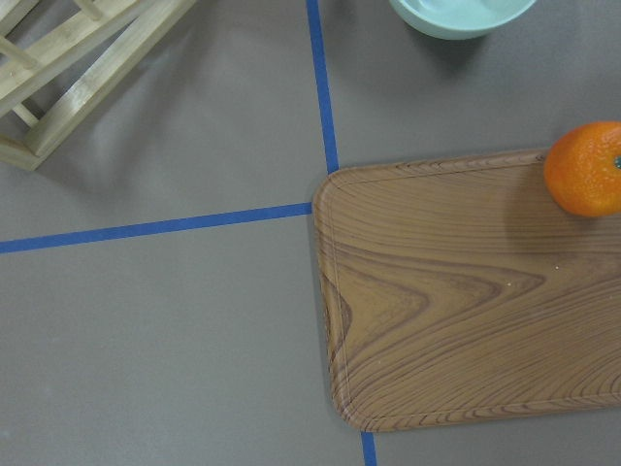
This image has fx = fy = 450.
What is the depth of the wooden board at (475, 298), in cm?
36.7
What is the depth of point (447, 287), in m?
0.370
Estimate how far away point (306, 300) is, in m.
0.381
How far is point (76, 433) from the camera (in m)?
0.379
